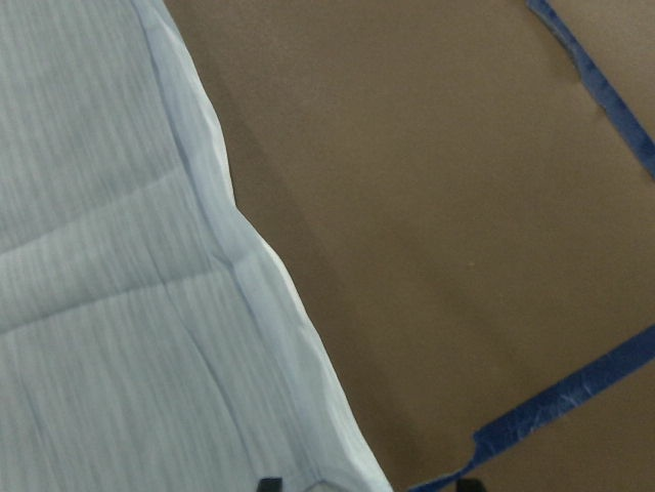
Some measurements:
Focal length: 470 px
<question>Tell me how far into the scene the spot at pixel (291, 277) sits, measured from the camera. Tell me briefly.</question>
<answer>It's about 180 mm away.</answer>
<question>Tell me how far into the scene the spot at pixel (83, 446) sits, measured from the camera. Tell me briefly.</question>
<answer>It's about 164 mm away.</answer>
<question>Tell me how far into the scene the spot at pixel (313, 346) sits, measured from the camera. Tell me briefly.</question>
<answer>It's about 171 mm away.</answer>
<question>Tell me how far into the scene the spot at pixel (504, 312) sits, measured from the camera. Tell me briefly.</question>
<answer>It's about 176 mm away.</answer>
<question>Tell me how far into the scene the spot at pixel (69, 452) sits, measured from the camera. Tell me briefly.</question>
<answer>It's about 164 mm away.</answer>
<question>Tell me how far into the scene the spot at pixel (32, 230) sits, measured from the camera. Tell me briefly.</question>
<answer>It's about 183 mm away.</answer>
